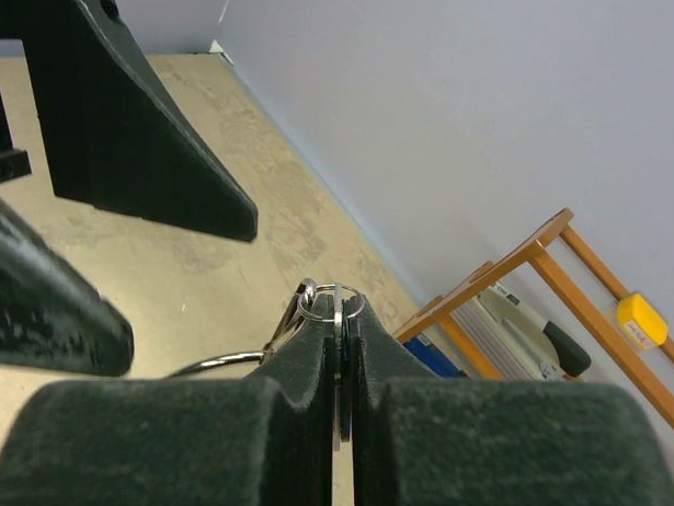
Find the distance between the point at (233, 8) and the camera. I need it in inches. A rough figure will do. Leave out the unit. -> 31
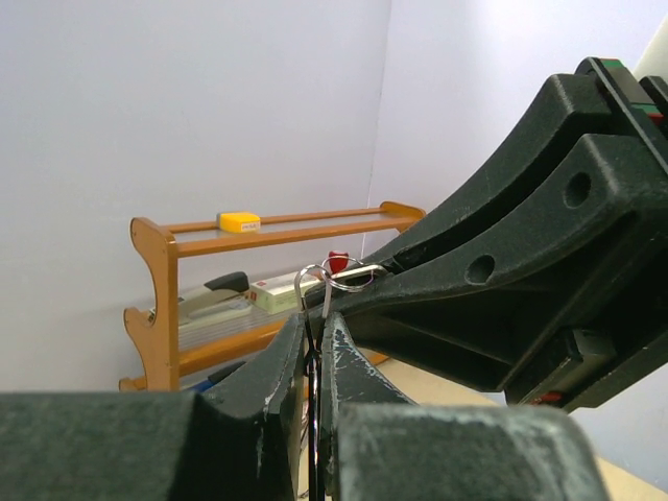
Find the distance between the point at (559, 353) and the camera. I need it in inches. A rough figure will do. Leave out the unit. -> 5
